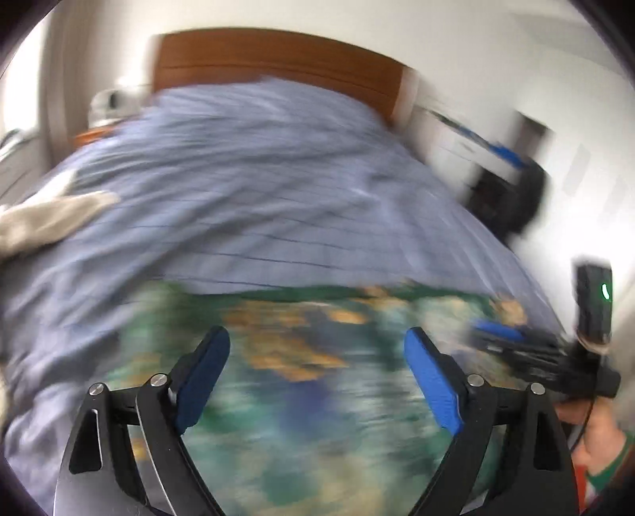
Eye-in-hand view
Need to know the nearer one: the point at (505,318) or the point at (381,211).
point at (505,318)
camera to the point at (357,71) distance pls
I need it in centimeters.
126.6
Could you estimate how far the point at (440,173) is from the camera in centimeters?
153.5
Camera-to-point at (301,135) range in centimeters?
95.5
